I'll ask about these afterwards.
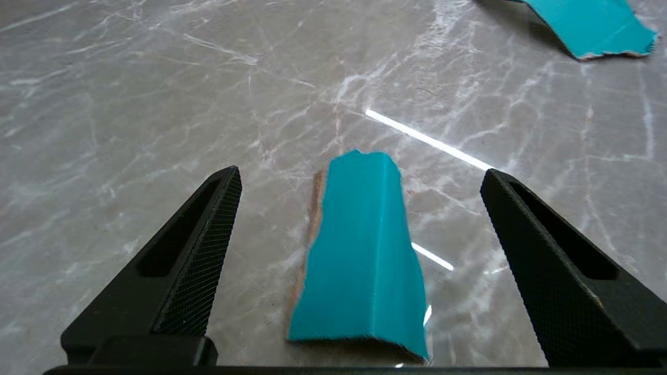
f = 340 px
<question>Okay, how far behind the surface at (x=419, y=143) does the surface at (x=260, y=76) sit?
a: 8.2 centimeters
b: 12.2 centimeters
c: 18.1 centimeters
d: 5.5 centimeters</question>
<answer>d</answer>
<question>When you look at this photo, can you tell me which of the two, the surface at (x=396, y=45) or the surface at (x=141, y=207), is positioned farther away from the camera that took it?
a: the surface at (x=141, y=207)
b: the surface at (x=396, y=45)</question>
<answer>b</answer>
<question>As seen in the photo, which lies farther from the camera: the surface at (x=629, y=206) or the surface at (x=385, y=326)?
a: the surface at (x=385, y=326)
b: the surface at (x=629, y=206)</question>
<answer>b</answer>
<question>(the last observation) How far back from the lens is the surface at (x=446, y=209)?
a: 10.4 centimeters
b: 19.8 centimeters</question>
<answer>b</answer>
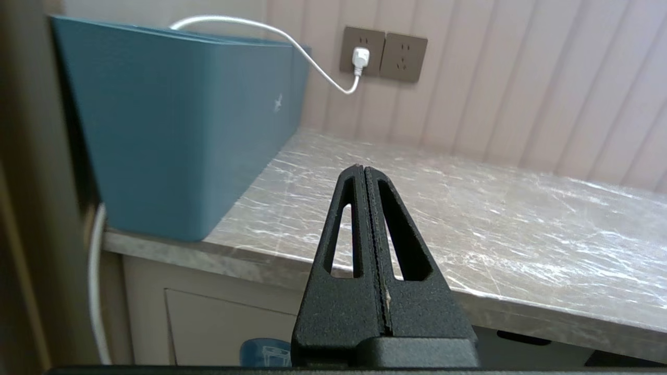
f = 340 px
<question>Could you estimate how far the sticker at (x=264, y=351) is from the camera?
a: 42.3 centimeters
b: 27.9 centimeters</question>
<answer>a</answer>
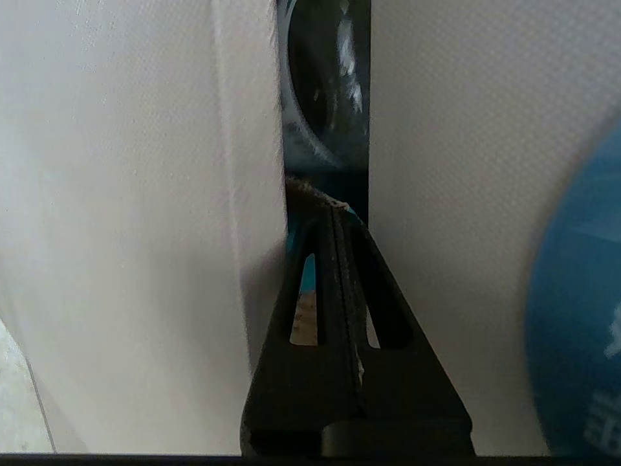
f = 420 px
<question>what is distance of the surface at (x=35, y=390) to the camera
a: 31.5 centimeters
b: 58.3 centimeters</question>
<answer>b</answer>
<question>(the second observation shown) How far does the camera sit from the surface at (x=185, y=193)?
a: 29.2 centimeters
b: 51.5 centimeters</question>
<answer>a</answer>
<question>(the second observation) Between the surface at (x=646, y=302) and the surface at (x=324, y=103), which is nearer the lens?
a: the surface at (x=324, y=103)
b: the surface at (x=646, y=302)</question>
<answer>b</answer>
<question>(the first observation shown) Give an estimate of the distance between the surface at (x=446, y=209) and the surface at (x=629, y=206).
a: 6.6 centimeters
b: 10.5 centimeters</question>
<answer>b</answer>
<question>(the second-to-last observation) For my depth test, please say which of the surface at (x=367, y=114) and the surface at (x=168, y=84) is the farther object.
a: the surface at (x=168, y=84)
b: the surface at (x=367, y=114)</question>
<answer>b</answer>
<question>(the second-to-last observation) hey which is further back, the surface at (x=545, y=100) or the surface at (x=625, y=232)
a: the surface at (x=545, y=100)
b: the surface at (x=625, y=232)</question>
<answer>a</answer>
